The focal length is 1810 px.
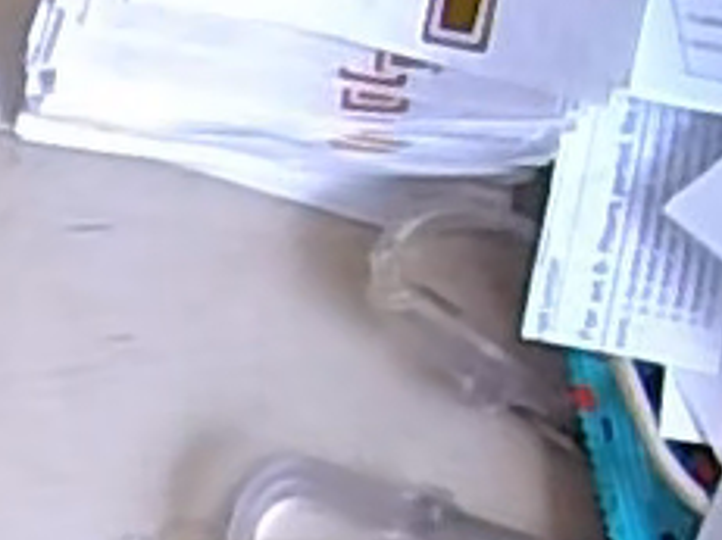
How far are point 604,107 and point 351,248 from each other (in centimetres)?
6.1

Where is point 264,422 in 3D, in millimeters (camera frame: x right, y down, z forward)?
(-19, 30, 358)

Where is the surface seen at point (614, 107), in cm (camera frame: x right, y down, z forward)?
(4.9, -3.2, 35.1)

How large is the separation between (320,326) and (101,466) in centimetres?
5.2

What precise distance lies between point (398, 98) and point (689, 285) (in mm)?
67

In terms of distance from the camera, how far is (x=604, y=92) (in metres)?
0.35

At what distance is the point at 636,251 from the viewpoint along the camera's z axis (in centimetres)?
34.8

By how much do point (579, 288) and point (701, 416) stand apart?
0.03 m

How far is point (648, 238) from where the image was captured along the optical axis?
1.145ft

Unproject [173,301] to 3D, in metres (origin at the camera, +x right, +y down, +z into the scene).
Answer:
(-0.038, 0.006, 0.367)

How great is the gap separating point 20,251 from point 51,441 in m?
0.04

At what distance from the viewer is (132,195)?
0.38 metres

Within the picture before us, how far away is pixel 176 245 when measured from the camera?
1.221ft

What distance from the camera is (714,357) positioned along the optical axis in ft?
1.12

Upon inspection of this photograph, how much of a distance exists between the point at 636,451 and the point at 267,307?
0.08 meters

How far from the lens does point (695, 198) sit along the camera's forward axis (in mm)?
346

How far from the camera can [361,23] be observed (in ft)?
1.19

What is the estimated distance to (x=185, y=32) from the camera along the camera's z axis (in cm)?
36.2
